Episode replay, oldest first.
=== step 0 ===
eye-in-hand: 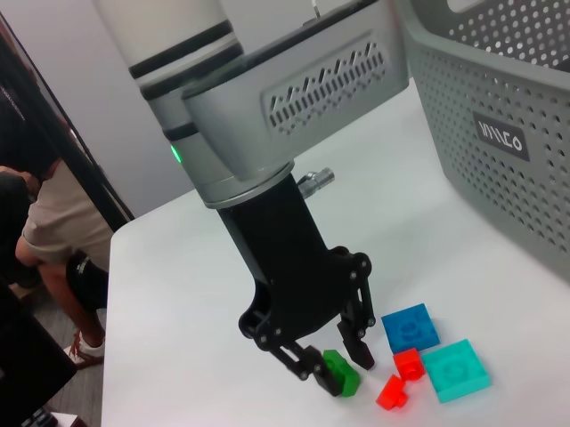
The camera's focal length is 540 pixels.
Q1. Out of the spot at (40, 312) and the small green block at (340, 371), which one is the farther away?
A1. the spot at (40, 312)

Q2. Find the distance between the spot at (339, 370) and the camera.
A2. 35.4 centimeters

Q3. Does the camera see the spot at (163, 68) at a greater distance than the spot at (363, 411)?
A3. no

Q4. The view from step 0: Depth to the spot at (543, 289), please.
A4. 36.2 centimeters

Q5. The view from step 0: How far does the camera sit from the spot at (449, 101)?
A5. 39.1 centimeters

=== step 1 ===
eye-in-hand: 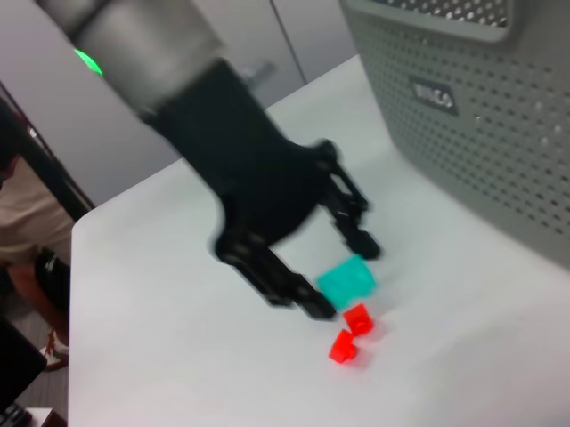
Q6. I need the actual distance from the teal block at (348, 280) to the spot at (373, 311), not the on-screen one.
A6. 4.4 centimeters

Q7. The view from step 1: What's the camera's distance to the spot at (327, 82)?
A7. 72.5 centimeters

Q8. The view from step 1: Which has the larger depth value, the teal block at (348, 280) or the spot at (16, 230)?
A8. the spot at (16, 230)

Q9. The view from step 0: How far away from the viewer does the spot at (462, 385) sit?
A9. 31.5 centimeters

